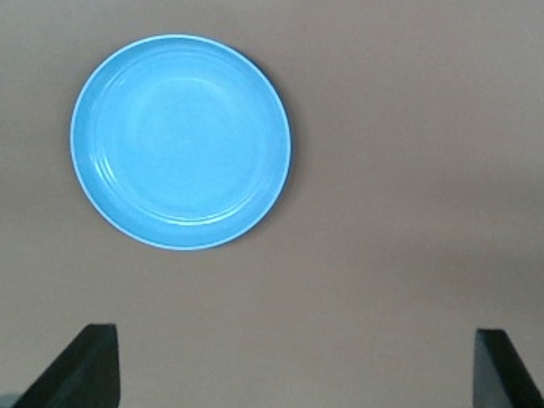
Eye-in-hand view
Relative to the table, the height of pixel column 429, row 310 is 0.0 cm.
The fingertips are 40.7 cm off the table.
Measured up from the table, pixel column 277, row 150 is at 1.6 cm.
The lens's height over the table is 56.1 cm.
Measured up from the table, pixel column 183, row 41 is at 1.6 cm.
